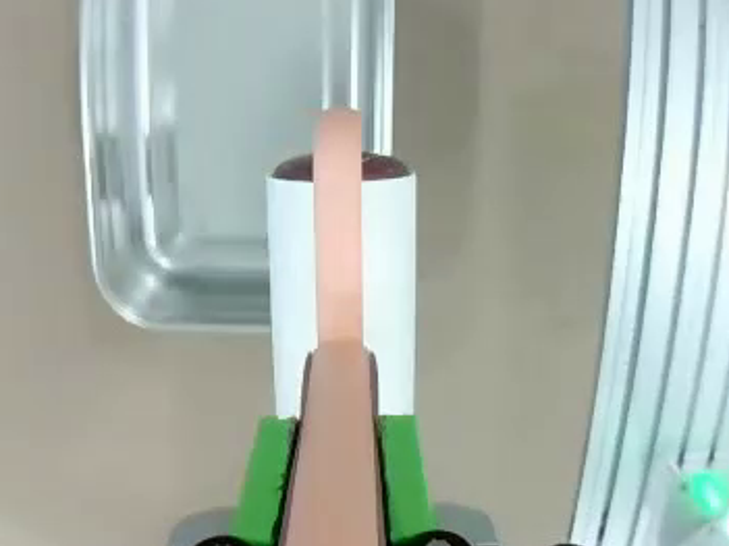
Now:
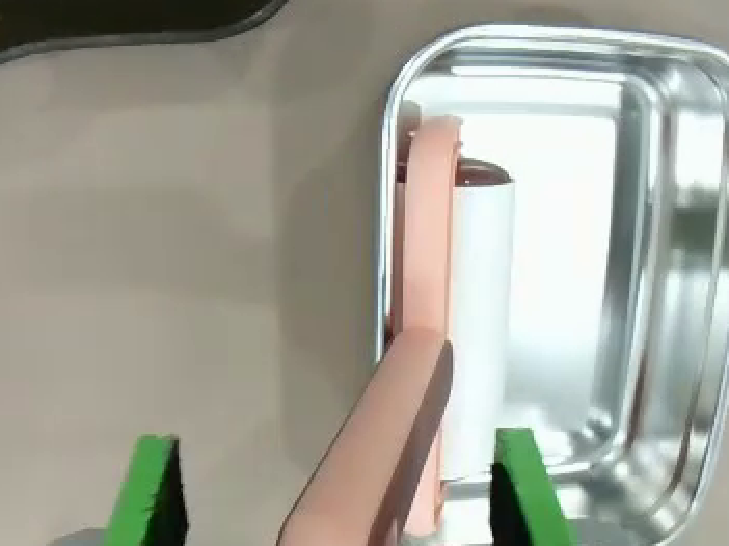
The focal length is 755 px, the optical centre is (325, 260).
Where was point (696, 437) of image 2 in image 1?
hidden
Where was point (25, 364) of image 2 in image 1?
out of view
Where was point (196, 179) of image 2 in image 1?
[18, 27]
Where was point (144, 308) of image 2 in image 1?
out of view
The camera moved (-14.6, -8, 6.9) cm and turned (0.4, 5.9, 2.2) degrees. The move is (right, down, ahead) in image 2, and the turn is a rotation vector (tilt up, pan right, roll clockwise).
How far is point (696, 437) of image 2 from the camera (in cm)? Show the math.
In image 1: hidden, so can't triangulate
Depth by eye: about 24.8 cm
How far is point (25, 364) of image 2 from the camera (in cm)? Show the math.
In image 1: out of view, so can't triangulate
Depth by eye: about 26.6 cm
